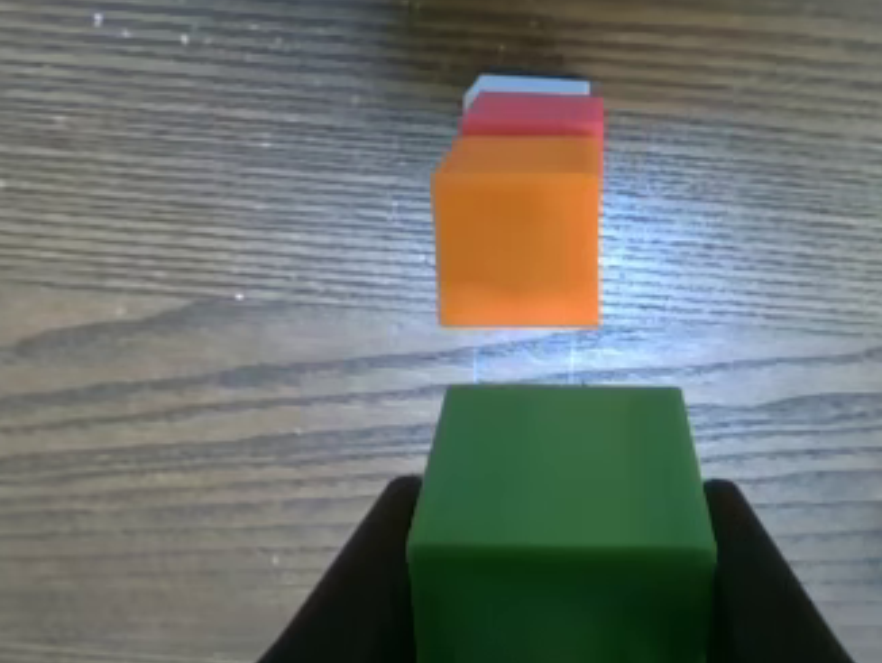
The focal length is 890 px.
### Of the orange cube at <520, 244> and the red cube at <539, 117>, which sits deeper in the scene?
red cube

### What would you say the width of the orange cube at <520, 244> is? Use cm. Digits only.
2.5

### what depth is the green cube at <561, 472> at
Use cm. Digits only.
8.5

